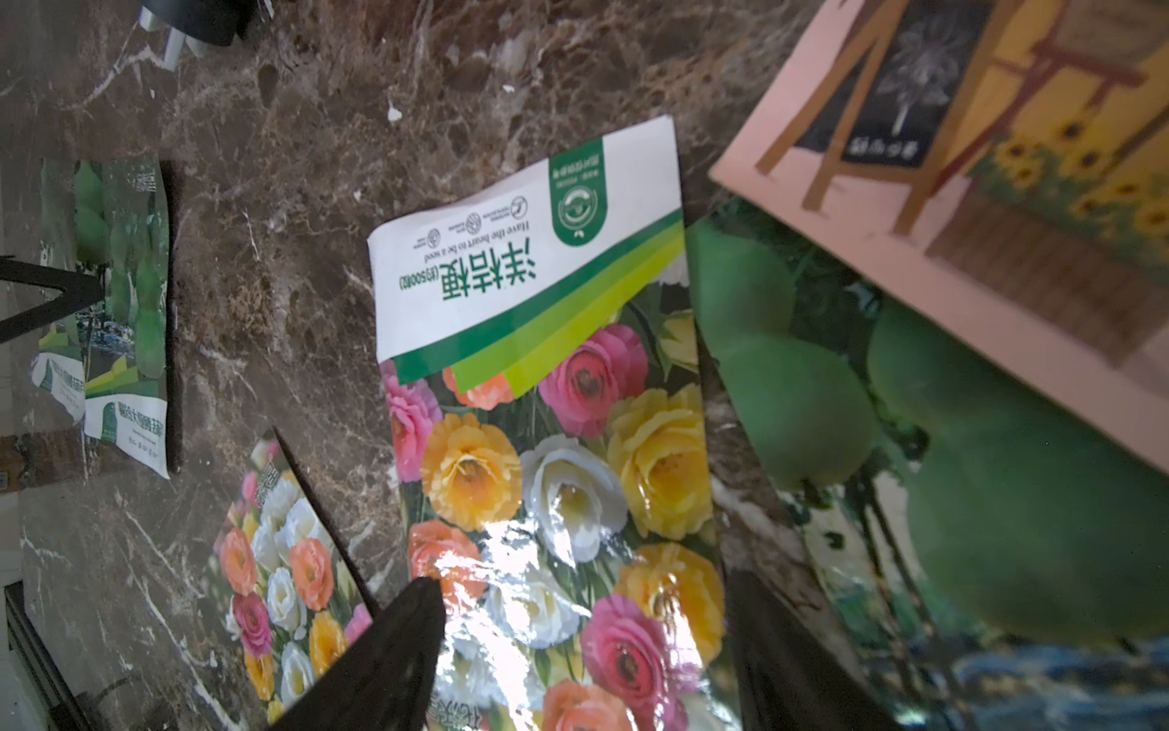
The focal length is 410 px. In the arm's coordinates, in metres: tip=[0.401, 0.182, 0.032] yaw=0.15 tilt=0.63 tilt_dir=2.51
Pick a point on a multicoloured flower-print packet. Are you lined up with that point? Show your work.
Multicoloured flower-print packet: pixel (554, 476)
Going straight down, the gripper lands at: (613, 562)
Offset right in the image ≈ -0.018 m
Offset up in the image ≈ 0.019 m
Image right, in the arm's axes = (cos(yaw), sin(yaw)) = (cos(0.15), sin(0.15)) = (0.989, 0.149)
Image up, in the arm's axes = (-sin(yaw), cos(yaw)) = (-0.149, 0.989)
Move = offset right · image right + offset up · image up = -0.018 · (0.989, 0.149) + 0.019 · (-0.149, 0.989) = (-0.021, 0.016) m
Goal = tip + move = (0.401, 0.182) + (-0.021, 0.016) = (0.380, 0.198) m
Distance to move = √((-0.021)² + 0.016²) = 0.026 m
Lined up (within 0.02 m)? 0.026 ≥ 0.02, so no
